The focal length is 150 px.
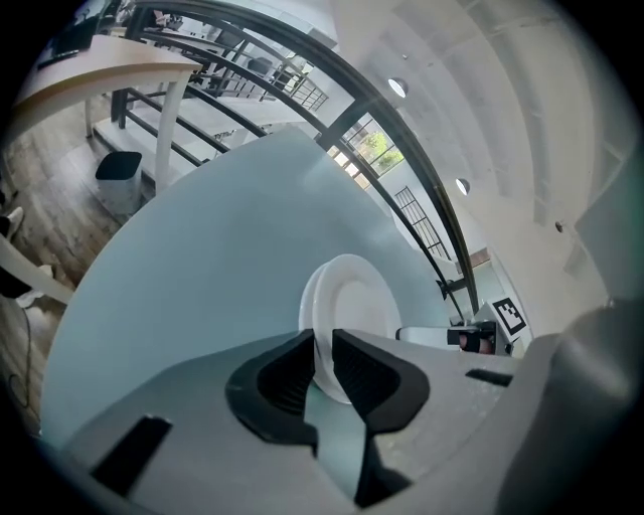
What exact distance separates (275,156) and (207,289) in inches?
8.63

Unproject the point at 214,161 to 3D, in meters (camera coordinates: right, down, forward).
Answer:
(-0.118, -0.102, 0.128)

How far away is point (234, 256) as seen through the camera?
109 millimetres

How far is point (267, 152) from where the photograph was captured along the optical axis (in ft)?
0.657

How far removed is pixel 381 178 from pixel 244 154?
8075 mm

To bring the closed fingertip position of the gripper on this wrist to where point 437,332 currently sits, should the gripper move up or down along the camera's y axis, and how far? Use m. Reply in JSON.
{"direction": "down", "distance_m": 0.037}

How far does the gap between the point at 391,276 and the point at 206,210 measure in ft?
1.078

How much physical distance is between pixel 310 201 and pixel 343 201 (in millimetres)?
112

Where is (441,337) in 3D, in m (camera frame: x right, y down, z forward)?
(0.135, 0.095, 0.138)

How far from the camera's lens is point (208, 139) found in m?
0.506

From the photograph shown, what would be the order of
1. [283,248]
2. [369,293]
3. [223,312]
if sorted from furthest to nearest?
[369,293], [283,248], [223,312]

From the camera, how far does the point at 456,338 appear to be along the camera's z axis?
0.422ft

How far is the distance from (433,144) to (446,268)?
4.925m

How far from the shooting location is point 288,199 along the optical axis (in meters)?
0.185

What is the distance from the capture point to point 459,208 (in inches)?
167.99

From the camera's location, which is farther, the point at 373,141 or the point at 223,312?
the point at 373,141

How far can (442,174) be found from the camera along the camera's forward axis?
16.417 feet

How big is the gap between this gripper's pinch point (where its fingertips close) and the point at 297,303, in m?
0.039

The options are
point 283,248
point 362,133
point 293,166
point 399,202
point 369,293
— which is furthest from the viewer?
point 399,202

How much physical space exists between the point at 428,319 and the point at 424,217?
630.7cm

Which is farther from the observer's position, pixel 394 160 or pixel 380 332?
pixel 394 160

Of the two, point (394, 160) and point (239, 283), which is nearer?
point (239, 283)

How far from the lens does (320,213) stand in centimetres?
22.2

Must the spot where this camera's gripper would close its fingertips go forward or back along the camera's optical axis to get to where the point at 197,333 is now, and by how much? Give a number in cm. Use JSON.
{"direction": "back", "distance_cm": 4.0}

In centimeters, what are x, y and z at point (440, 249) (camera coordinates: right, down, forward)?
(379.1, -18.9, 427.7)

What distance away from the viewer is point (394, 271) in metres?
0.336

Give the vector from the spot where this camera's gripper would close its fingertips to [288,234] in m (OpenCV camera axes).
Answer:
(-0.046, -0.076, 0.050)
